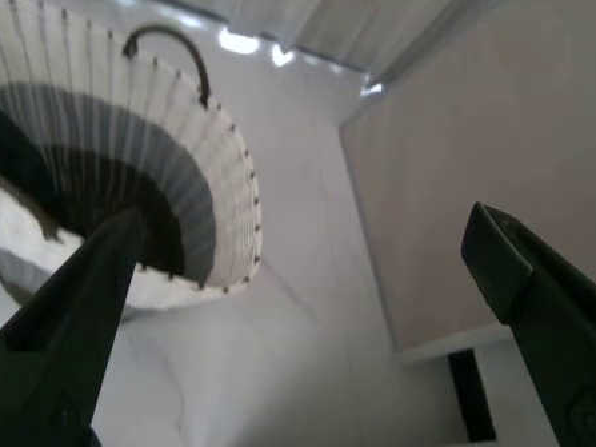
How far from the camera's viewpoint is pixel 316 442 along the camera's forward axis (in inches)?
39.70

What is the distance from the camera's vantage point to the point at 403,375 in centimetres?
122.0

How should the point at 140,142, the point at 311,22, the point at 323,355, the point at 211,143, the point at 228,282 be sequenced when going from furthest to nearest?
the point at 311,22
the point at 323,355
the point at 140,142
the point at 211,143
the point at 228,282

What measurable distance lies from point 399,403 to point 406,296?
287mm

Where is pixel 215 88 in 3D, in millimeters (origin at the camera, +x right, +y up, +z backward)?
(-255, 412, -1315)

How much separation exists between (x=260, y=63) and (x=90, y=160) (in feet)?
2.619

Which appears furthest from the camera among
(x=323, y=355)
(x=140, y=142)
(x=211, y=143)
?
(x=323, y=355)

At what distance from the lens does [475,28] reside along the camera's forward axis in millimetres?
1192

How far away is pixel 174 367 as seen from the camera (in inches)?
35.71

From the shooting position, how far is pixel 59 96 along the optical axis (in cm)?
72.2

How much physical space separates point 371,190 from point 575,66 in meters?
0.603

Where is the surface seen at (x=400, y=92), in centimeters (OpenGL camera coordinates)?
(31.3, 40.2, -135.7)

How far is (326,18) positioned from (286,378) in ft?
3.881

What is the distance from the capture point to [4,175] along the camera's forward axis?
1.650ft

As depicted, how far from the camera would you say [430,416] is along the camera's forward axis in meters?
1.208

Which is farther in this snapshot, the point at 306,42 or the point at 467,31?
the point at 306,42

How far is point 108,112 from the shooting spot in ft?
2.454

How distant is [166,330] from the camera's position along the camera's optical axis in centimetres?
93.0

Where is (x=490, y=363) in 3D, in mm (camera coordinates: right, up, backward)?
(522, -383, -1204)

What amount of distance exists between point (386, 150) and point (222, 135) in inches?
31.19

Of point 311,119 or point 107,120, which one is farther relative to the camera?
point 311,119

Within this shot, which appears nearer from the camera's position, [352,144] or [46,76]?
[46,76]

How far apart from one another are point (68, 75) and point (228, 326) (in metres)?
0.621
